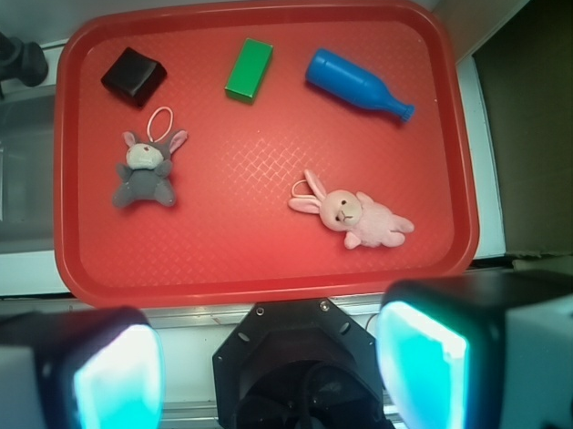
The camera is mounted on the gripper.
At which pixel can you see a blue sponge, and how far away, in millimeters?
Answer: Not found
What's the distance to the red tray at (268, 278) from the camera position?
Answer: Approx. 295 millimetres
